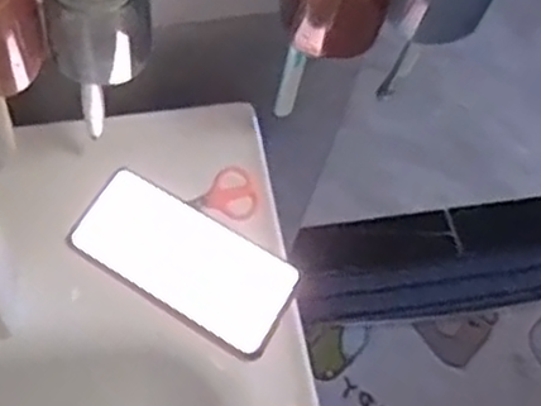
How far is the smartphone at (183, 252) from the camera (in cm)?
62.0
